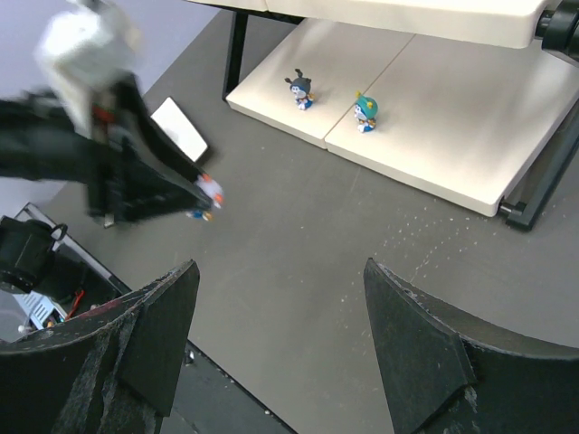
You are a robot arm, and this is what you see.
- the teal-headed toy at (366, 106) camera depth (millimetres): 427
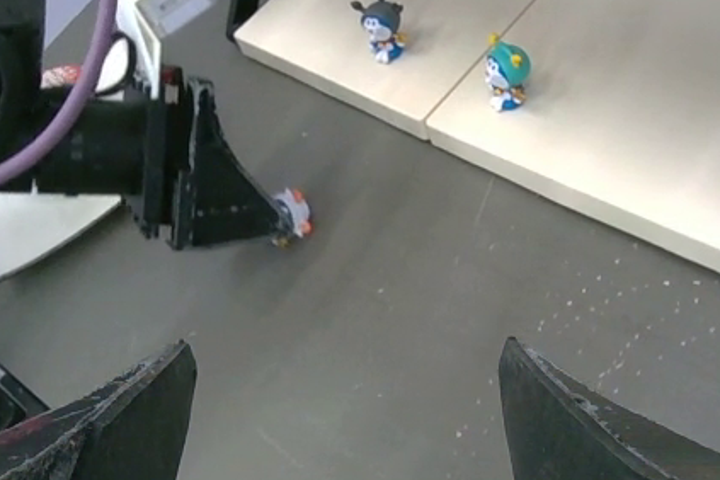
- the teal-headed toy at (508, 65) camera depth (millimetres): 422
